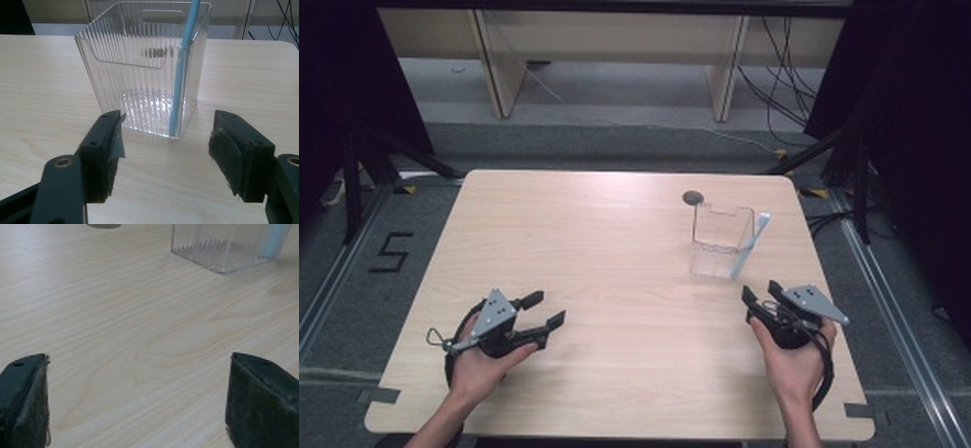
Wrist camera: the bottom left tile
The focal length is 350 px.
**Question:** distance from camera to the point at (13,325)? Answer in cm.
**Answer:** Depth: 24.0 centimetres.

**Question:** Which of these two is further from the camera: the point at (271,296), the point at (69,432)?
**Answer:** The point at (271,296) is more distant.

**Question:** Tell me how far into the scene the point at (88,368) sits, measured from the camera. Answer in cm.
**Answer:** Roughly 20.9 centimetres.

